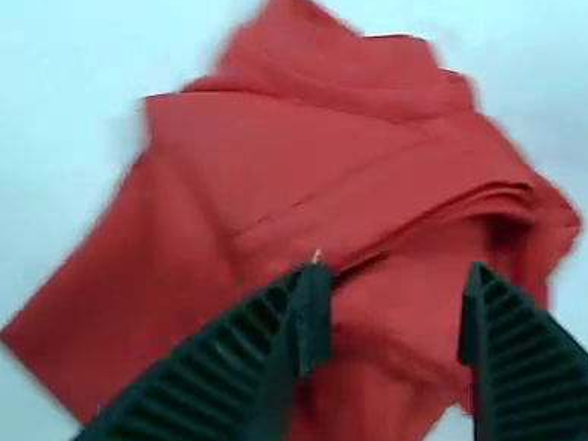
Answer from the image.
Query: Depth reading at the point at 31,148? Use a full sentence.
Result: Along the camera's viewing axis, the point at 31,148 is 0.239 m out.
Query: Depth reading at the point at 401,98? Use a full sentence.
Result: Along the camera's viewing axis, the point at 401,98 is 0.186 m out.
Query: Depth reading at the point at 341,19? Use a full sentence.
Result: Along the camera's viewing axis, the point at 341,19 is 0.209 m out.
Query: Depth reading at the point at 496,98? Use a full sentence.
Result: Along the camera's viewing axis, the point at 496,98 is 0.205 m out.
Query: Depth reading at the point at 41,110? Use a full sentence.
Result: Along the camera's viewing axis, the point at 41,110 is 0.236 m out.
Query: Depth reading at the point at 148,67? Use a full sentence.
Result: Along the camera's viewing axis, the point at 148,67 is 0.226 m out.
